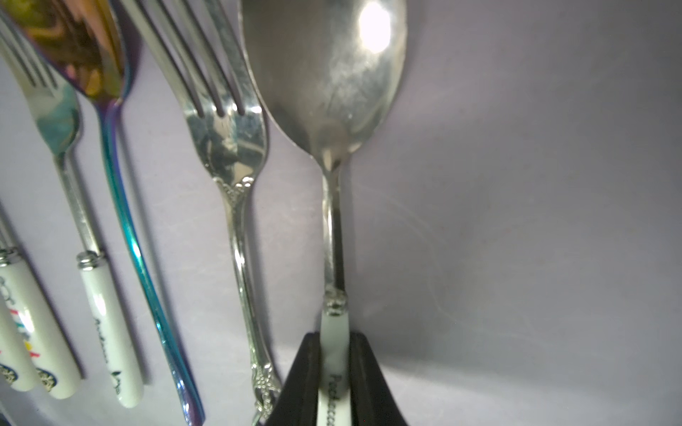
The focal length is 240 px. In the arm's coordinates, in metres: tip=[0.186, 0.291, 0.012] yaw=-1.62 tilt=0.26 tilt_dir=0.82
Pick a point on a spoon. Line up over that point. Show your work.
Spoon: pixel (72, 28)
Going straight down, the gripper lands at: (337, 346)
Error right in the image ≈ -0.071 m
Error up in the image ≈ 0.101 m
Image right, in the arm's axes = (cos(yaw), sin(yaw)) = (cos(-1.62), sin(-1.62)) = (-0.049, -0.999)
Image up, in the arm's axes = (-sin(yaw), cos(yaw)) = (0.999, -0.049)
Move = error right × image right + error up × image up = -0.071 × (-0.049, -0.999) + 0.101 × (0.999, -0.049) = (0.104, 0.066) m
Goal = tip + move = (0.186, 0.291) + (0.104, 0.066) = (0.290, 0.357) m
Distance to move = √(0.104² + 0.066²) = 0.123 m
Lined up before the move (within 0.02 m)? 0.123 ≥ 0.02, so no
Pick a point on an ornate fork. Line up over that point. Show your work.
Ornate fork: pixel (228, 134)
Going straight down, the gripper lands at: (337, 346)
Error right in the image ≈ -0.036 m
Error up in the image ≈ 0.075 m
Image right, in the arm's axes = (cos(yaw), sin(yaw)) = (cos(-1.62), sin(-1.62)) = (-0.049, -0.999)
Image up, in the arm's axes = (-sin(yaw), cos(yaw)) = (0.999, -0.049)
Move = error right × image right + error up × image up = -0.036 × (-0.049, -0.999) + 0.075 × (0.999, -0.049) = (0.077, 0.032) m
Goal = tip + move = (0.186, 0.291) + (0.077, 0.032) = (0.263, 0.323) m
Distance to move = √(0.077² + 0.032²) = 0.083 m
Lined up before the move (within 0.02 m)? 0.083 ≥ 0.02, so no
